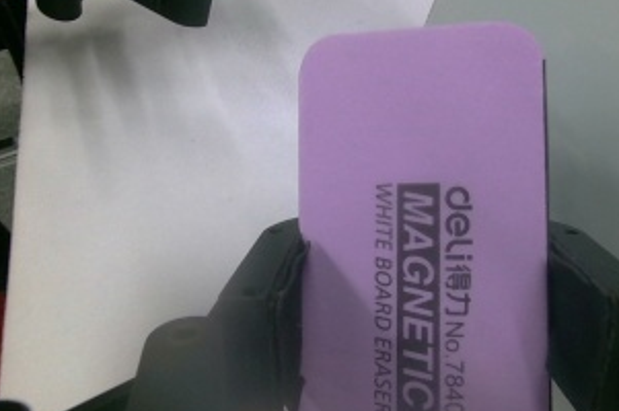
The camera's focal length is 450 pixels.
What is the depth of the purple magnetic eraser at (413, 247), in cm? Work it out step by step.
True size ≈ 4.6 cm
Opposite edges: (311, 247), (545, 247)
Apparent size = 545 - 311 = 234 px
Depth = focal length * true size / apparent size = 450 * 4.6 / 234 = 8.8 cm
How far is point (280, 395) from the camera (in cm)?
7.6
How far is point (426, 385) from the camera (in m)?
0.087
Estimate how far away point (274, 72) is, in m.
0.267
